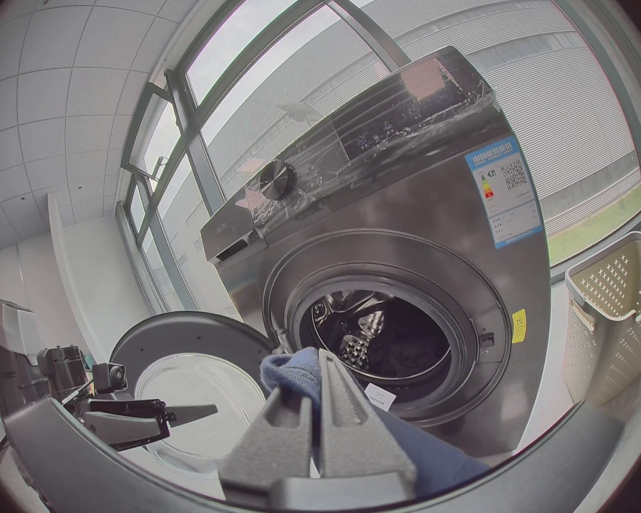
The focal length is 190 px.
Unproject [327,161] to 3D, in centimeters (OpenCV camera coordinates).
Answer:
(1.0, -11.9, 22.8)

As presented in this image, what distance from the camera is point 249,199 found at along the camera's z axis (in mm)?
312

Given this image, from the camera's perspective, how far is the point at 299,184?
255 mm

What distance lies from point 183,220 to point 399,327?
223.2 cm

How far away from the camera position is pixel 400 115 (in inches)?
6.79

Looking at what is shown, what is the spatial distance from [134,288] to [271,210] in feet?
13.205

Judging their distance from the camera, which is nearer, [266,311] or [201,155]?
[266,311]

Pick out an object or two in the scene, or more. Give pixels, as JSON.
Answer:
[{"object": "cloth", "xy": [287, 373]}]

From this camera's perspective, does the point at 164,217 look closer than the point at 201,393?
No

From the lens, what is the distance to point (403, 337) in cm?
45.0

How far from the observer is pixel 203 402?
27.7 cm

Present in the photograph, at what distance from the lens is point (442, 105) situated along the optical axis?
14.8 cm

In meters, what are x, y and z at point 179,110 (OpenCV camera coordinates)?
(-1.262, -1.312, 1.208)

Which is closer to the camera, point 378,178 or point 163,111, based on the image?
point 378,178

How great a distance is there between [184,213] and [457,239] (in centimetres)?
229.5

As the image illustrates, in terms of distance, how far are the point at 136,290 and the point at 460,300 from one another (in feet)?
13.929

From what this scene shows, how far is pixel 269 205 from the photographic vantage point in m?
0.289

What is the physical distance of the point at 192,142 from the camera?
4.192ft
